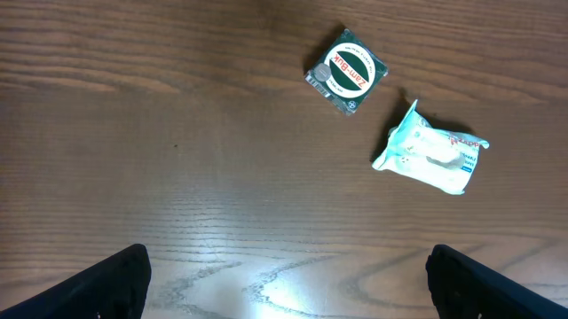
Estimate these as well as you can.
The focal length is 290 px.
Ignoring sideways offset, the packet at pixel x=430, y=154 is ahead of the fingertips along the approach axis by 20.8cm.
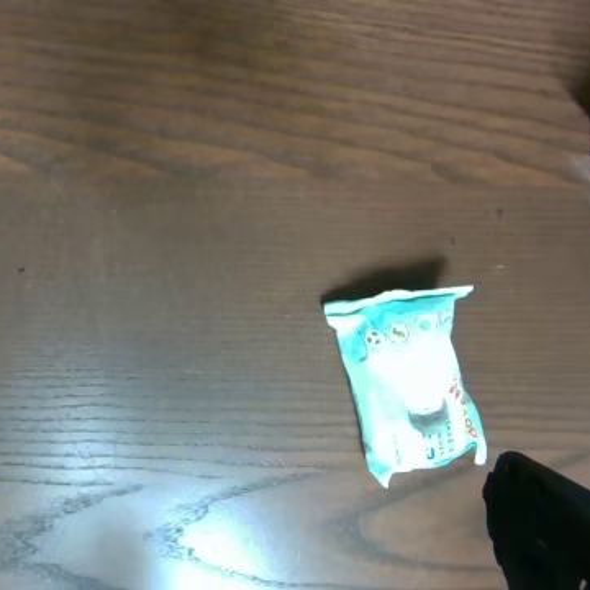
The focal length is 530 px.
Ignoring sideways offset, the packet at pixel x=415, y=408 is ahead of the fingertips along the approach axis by 18.7cm.
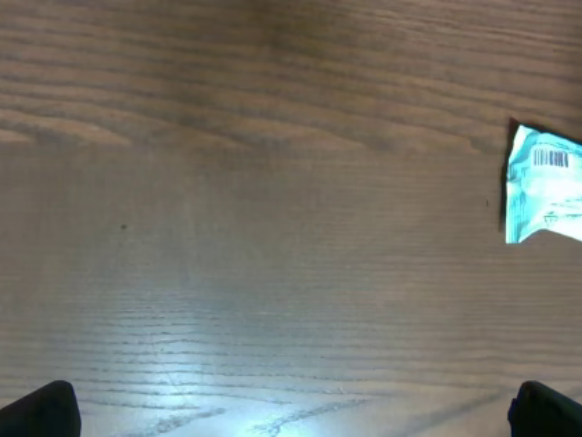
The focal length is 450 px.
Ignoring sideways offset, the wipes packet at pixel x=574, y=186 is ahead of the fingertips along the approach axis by 26.3cm.
